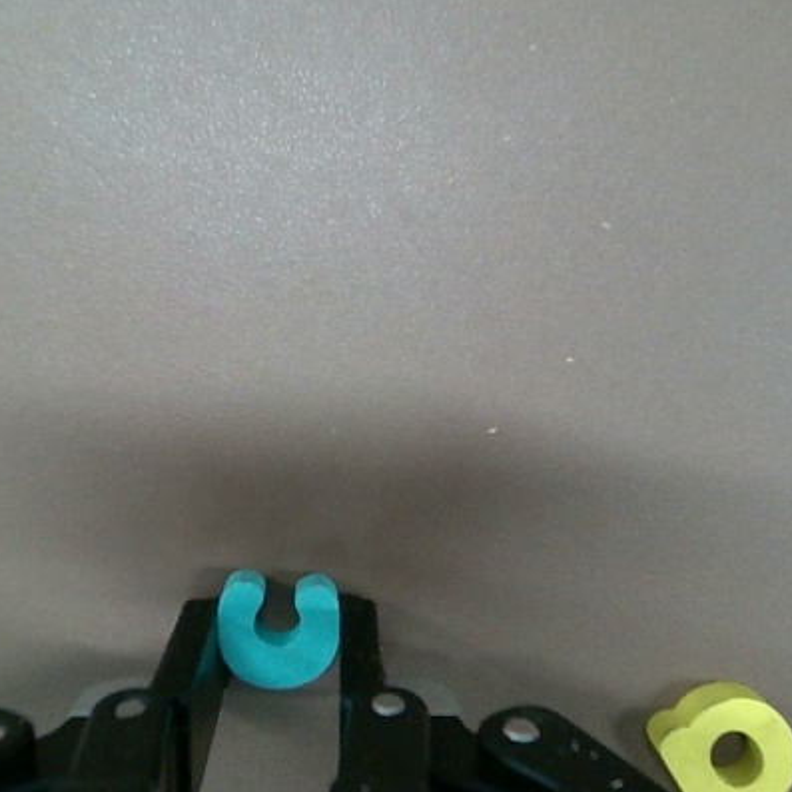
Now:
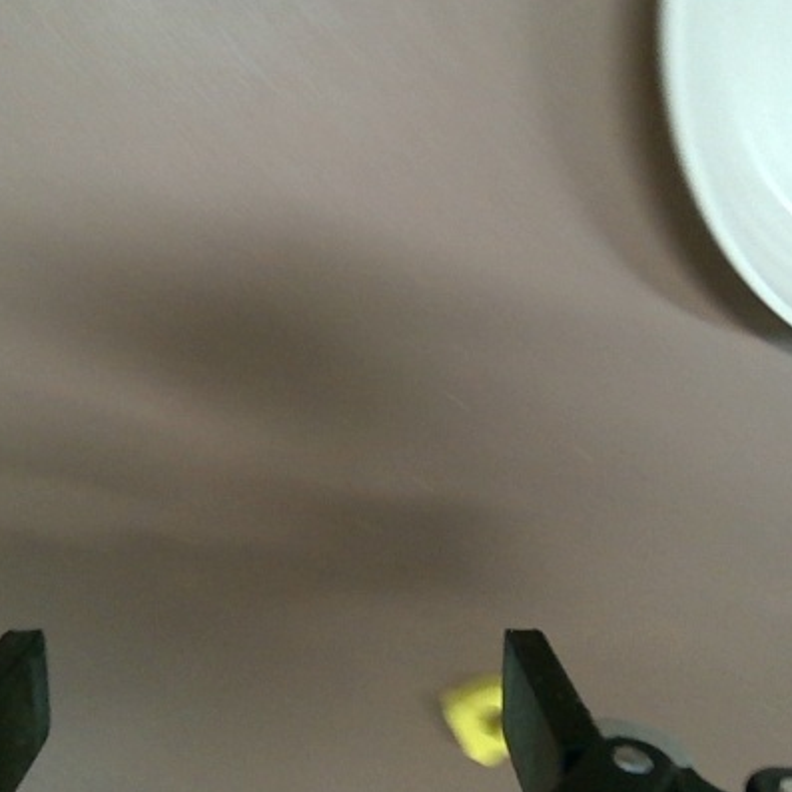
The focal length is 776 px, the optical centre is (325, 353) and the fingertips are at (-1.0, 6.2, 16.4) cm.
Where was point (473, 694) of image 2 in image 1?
[700, 716]
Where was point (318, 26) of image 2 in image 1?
out of view
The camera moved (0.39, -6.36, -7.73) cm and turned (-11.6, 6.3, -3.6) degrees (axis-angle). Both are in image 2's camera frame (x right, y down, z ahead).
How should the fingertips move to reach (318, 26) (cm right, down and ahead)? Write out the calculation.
Match in image 1: out of view, so can't triangulate
Depth ~ 19.3 cm
Right of the camera = (x - centre x) * depth / focal length = (318 - 325) * 19.3 / 776 = -0.2 cm
Down from the camera = (y - centre y) * depth / focal length = (26 - 353) * 19.3 / 776 = -8.1 cm
Offset = (right, down, depth) - fingertips = (-0.2, -8.1, 19.3) - (-1.0, 6.2, 16.4) = (0.8, -14.3, 2.9) cm
Would closing now pinch that exact spot? no
